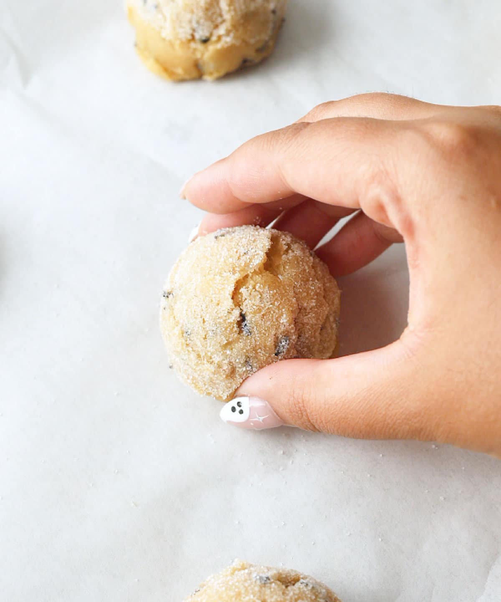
* **the cookie dough ball seen at [246, 307] - width:** 4.8 centimetres
